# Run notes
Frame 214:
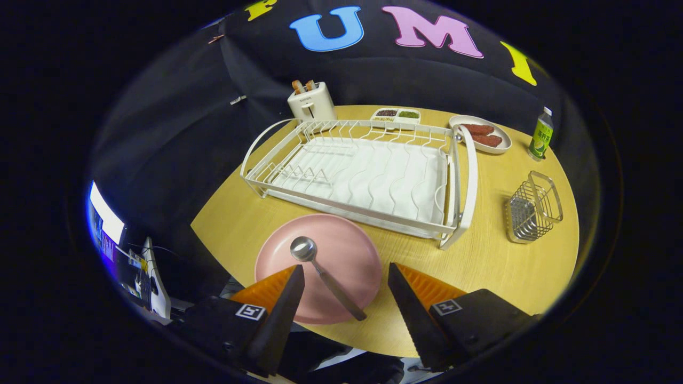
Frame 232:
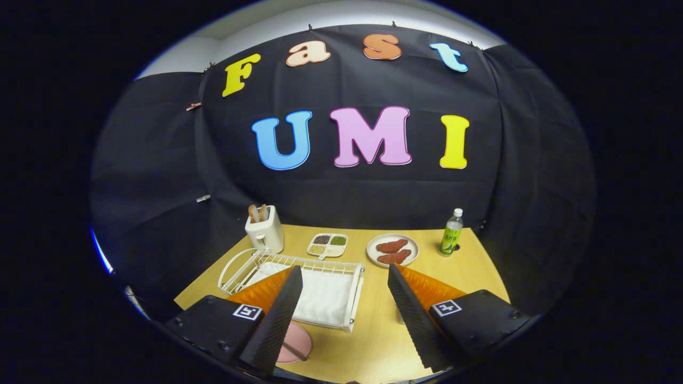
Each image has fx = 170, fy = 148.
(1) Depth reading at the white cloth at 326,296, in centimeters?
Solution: 43.4 cm.
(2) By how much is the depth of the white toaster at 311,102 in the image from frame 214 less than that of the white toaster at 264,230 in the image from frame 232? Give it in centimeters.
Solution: 17.8 cm.
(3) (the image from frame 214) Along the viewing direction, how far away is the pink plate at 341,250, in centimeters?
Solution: 24.4 cm.
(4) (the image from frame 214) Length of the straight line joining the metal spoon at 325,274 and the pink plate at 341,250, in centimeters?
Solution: 4.7 cm.
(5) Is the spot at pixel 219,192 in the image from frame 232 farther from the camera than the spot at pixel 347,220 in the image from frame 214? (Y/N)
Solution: Y.
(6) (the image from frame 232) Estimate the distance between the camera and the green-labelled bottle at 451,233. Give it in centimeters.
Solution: 51.9 cm.
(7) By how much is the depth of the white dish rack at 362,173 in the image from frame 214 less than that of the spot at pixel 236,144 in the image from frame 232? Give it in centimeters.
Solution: 43.6 cm.
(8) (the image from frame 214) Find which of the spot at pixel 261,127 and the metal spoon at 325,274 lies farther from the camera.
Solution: The spot at pixel 261,127.
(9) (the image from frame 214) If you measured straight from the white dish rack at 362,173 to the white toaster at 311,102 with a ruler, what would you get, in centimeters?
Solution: 28.4 cm.
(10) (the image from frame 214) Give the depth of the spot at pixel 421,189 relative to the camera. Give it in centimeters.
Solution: 29.1 cm.
